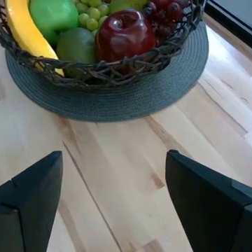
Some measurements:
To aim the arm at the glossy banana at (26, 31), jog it 11.2 cm left and 6.8 cm up.
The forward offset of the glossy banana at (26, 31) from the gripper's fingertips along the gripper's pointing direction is 24.6 cm.
